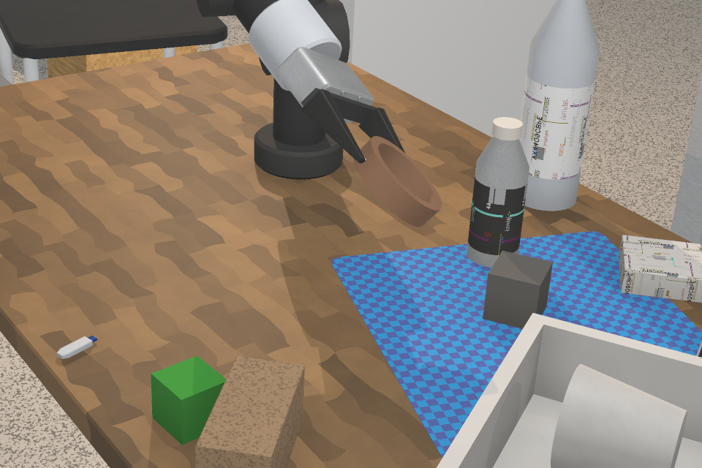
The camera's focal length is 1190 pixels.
Q: Need depth of the cube at (185,397) from the camera. Answer in centimeters. Leave out the unit.
A: 94.5
Q: Need depth of the cup at (615,425) from the camera. Answer in centimeters. Leave out the unit.
A: 89.6
Q: Need depth of the plug at (76,347) from the camera. Answer in centimeters. Leave out the unit.
A: 106.9
Q: Need depth of the box at (254,417) from the camera. Answer in centimeters. Leave out the unit.
A: 90.7
